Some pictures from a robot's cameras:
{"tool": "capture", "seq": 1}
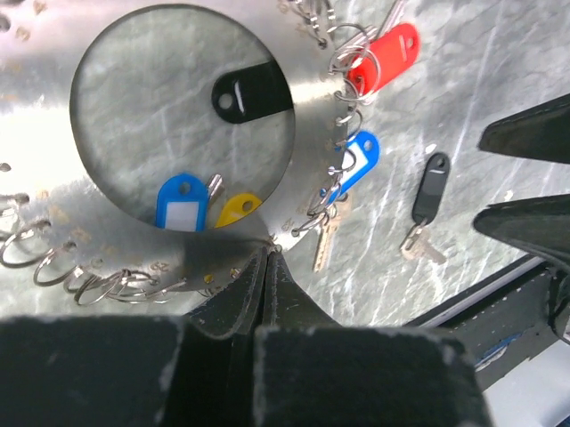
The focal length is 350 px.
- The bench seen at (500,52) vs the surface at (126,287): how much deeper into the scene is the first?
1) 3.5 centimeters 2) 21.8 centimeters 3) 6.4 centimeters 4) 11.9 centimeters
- 3) 6.4 centimeters
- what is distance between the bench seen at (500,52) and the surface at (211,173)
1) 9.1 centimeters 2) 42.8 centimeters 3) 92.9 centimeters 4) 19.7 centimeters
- 4) 19.7 centimeters
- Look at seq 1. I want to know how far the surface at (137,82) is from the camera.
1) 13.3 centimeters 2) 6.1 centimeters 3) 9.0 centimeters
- 1) 13.3 centimeters
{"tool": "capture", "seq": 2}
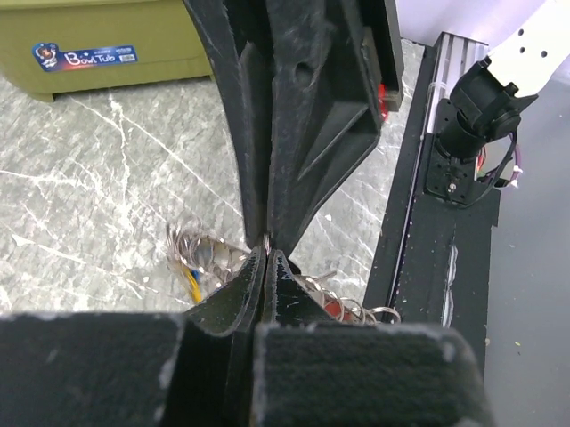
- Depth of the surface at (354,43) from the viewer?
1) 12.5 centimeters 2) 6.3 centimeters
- 1) 12.5 centimeters
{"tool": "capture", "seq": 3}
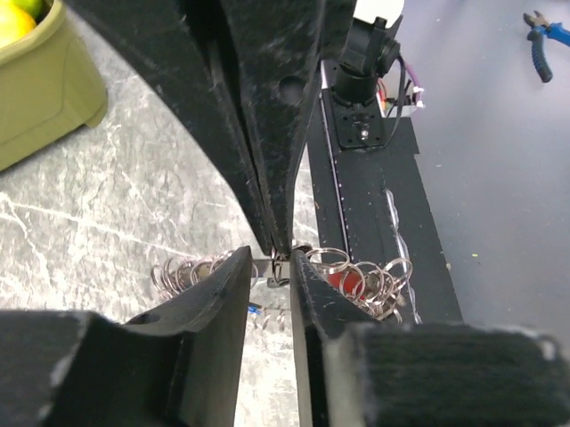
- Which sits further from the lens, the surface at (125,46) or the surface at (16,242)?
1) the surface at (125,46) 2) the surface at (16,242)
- 2) the surface at (16,242)
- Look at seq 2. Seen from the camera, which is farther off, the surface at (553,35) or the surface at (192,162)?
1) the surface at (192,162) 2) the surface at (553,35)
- 1) the surface at (192,162)
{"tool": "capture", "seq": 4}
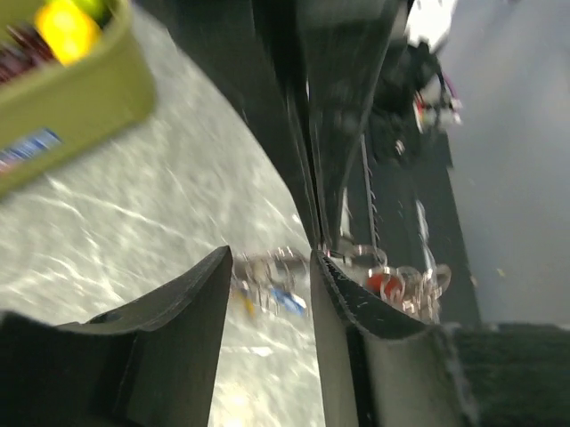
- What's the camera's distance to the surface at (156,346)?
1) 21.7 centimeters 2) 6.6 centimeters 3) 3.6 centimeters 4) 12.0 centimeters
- 2) 6.6 centimeters
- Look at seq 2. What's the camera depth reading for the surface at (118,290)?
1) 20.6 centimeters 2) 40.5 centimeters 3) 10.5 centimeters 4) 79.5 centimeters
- 2) 40.5 centimeters
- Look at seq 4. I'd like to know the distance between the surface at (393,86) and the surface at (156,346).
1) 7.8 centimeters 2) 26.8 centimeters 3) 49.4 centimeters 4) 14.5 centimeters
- 3) 49.4 centimeters
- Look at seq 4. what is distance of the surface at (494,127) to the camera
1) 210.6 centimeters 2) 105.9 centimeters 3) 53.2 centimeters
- 3) 53.2 centimeters
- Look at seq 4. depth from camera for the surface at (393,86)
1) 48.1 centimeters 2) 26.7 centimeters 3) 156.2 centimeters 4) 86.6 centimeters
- 1) 48.1 centimeters
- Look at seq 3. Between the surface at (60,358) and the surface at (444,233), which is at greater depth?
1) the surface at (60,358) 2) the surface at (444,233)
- 2) the surface at (444,233)
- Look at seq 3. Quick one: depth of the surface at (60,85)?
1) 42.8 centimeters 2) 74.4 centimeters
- 1) 42.8 centimeters
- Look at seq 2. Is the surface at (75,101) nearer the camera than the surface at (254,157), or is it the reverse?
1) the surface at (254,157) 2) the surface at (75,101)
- 1) the surface at (254,157)
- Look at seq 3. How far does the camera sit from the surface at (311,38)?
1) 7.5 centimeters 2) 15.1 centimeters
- 1) 7.5 centimeters
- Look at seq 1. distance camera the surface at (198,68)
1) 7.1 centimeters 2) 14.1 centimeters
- 2) 14.1 centimeters
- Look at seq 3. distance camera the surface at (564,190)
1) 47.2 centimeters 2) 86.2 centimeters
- 1) 47.2 centimeters
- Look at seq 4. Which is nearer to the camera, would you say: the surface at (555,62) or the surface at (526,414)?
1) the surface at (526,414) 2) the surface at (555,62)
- 1) the surface at (526,414)
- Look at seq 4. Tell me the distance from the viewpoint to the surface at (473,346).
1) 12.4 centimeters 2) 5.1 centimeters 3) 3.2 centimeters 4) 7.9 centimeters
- 3) 3.2 centimeters
